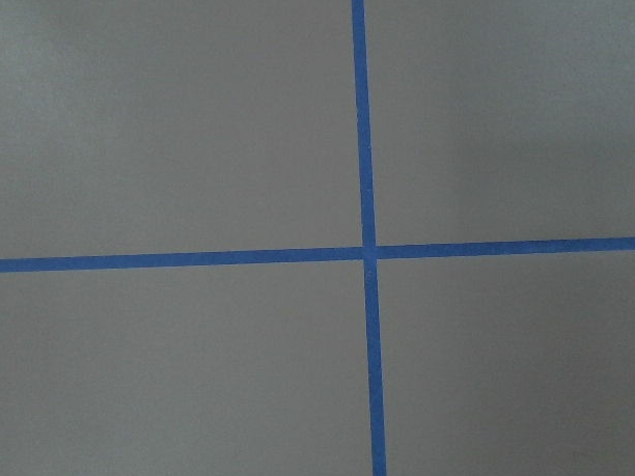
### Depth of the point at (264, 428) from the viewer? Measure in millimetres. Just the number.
350

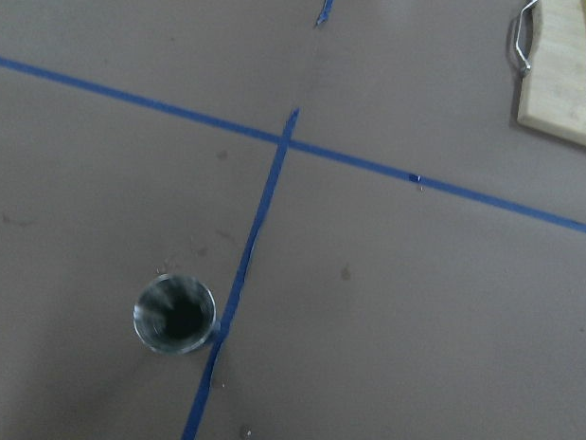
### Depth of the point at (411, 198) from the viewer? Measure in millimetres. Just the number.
430

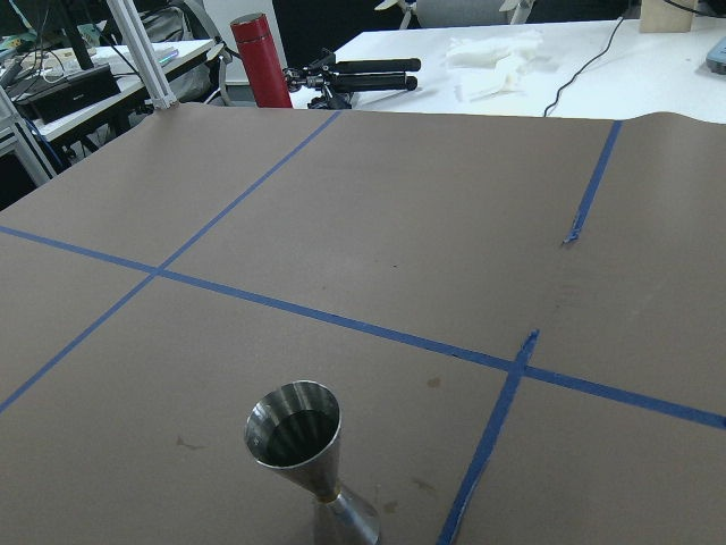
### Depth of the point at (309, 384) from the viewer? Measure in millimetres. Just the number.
263

